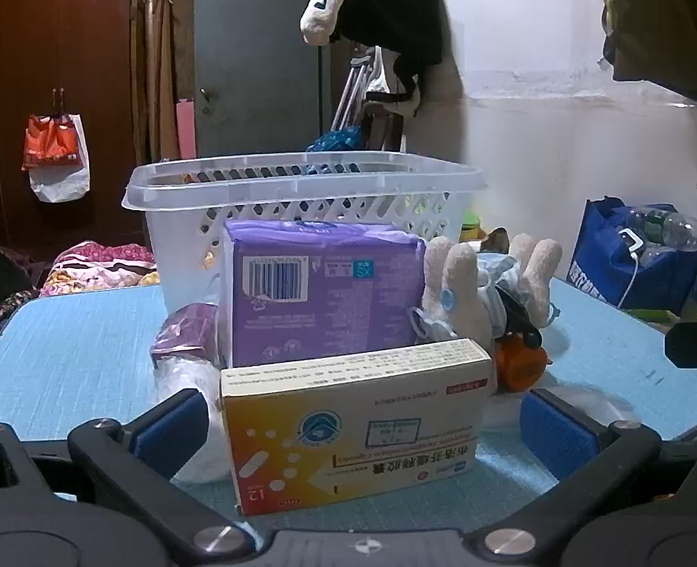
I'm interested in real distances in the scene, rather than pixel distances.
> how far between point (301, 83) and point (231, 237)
about 270.6 cm
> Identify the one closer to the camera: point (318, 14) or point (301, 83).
point (318, 14)
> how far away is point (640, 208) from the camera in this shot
about 78.9 cm
